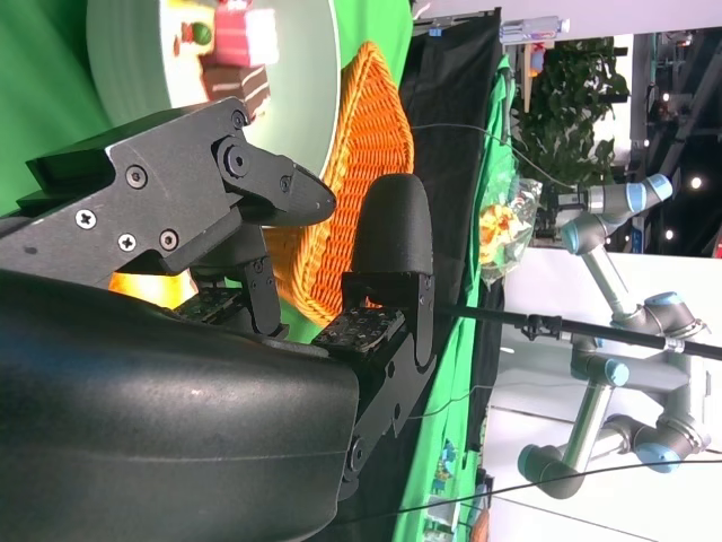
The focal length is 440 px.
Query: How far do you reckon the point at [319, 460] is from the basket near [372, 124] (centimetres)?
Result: 49.2 cm
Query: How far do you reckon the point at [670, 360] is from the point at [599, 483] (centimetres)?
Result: 51.6 cm
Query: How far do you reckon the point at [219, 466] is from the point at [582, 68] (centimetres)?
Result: 473.6 cm
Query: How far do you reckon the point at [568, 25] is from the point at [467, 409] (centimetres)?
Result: 102.9 cm
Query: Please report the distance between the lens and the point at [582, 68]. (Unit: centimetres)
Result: 394.7 cm
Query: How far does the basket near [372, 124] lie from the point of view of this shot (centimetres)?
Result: 53.2 cm
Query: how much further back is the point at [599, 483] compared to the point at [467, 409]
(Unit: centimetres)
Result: 51.0 cm
